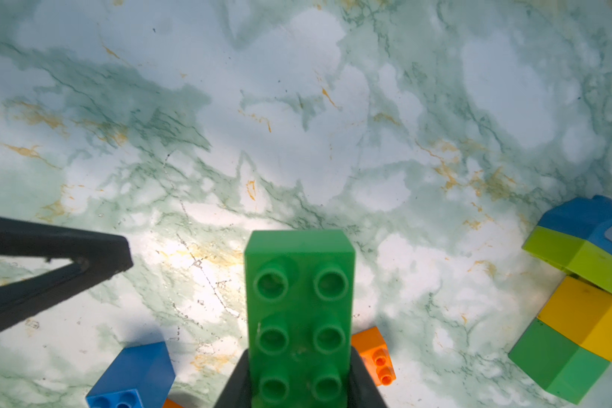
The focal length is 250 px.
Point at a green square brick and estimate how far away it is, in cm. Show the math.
Pixel: (560, 365)
Opposite edges: (542, 387), (570, 340)
Size in pixels = sqrt((570 - 542)**2 + (387 - 340)**2) = 55 px
Real size ~ 3.7 cm
Distance from the camera = focal length * real size / size in pixels = 250 * 3.7 / 55 = 16.8 cm
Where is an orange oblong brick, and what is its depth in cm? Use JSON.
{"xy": [368, 342], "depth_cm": 18.5}
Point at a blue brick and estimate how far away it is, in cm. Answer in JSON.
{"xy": [126, 398], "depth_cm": 15.3}
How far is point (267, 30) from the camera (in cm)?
14.5
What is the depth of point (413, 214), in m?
0.18
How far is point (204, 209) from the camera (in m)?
0.17
